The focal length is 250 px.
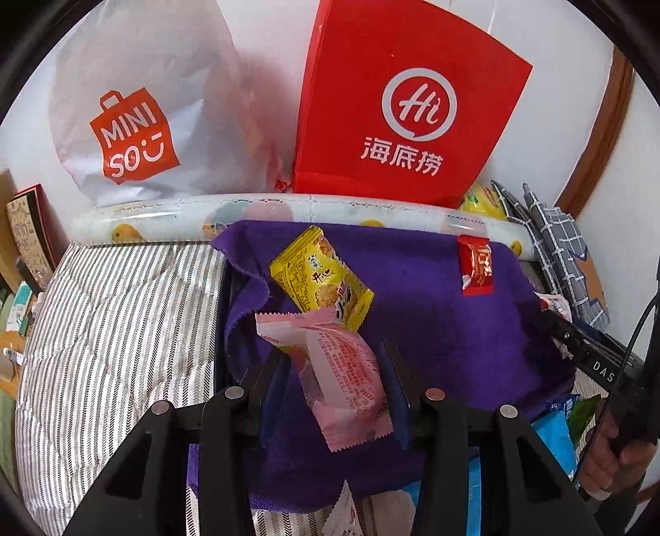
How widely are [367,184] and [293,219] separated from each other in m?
0.109

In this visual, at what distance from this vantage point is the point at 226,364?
0.134m

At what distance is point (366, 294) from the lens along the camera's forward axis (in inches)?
8.65

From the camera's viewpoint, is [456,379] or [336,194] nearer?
[456,379]

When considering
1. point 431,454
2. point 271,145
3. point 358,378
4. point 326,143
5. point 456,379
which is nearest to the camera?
point 431,454

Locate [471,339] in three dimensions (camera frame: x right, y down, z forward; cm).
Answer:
(13.1, 5.7, 21.5)

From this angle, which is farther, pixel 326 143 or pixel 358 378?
pixel 326 143

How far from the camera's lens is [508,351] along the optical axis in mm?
211

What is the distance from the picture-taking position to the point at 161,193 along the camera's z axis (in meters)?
0.194

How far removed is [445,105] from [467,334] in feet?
0.774

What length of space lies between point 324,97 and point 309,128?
0.115ft

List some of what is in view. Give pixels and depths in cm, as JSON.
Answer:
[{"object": "purple towel", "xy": [433, 313], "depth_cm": 22.6}, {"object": "striped bed", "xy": [120, 313], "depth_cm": 15.8}, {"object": "yellow packet", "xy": [322, 278], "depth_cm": 16.9}, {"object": "white bag", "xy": [149, 120], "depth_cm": 13.7}, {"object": "red bag", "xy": [408, 107], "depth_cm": 20.4}, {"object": "pink packet", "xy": [342, 371], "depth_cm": 9.4}]

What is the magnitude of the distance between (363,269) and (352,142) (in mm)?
133

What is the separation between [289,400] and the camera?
0.150 metres

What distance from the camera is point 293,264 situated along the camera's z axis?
0.182 m

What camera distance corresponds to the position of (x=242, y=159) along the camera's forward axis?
21.6cm

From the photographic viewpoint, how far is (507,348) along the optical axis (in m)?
0.213

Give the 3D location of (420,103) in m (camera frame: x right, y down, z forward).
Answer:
(0.086, -0.179, 0.200)
